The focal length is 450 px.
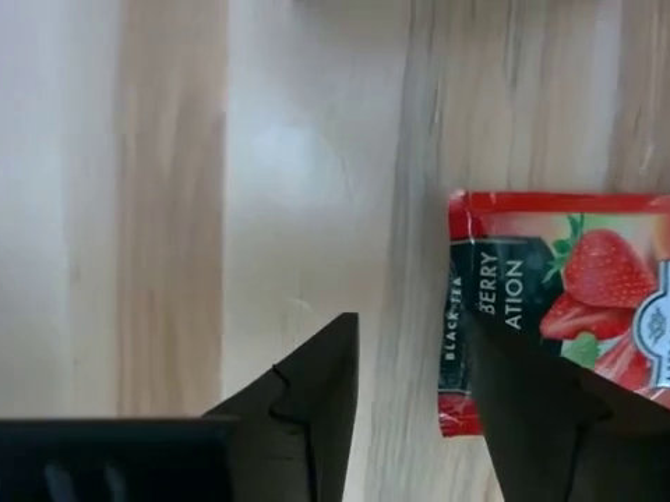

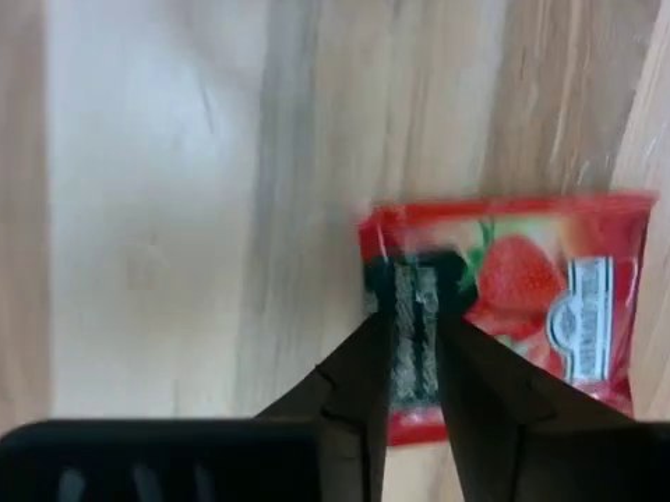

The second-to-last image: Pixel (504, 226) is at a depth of 4 inches.
